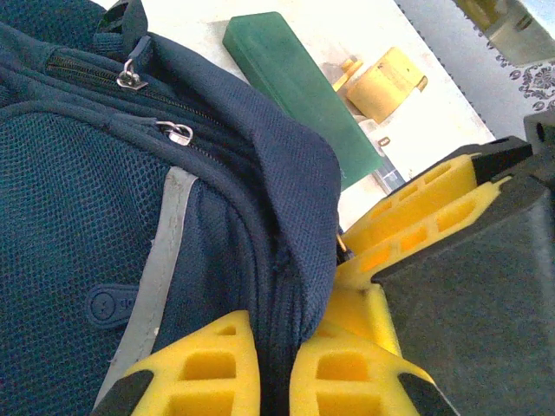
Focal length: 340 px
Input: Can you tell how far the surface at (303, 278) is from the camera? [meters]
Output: 0.073 m
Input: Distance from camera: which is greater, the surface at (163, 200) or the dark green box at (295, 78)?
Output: the dark green box at (295, 78)
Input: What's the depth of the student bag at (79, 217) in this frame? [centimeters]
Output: 12.1 cm
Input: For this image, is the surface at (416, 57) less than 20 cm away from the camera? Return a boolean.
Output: false
